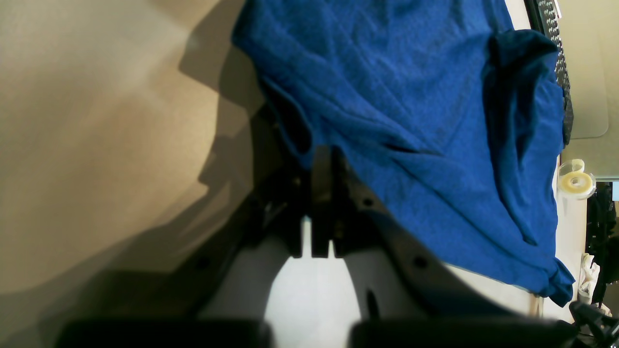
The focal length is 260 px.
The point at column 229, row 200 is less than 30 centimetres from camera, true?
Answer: yes
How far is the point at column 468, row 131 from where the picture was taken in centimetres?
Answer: 23.1 centimetres
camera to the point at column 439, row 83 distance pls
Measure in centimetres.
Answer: 20.5 centimetres
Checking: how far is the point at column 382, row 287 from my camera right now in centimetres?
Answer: 7.0 centimetres
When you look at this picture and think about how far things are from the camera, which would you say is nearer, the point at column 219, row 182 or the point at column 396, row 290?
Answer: the point at column 396, row 290
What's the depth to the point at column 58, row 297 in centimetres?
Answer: 8.6 centimetres
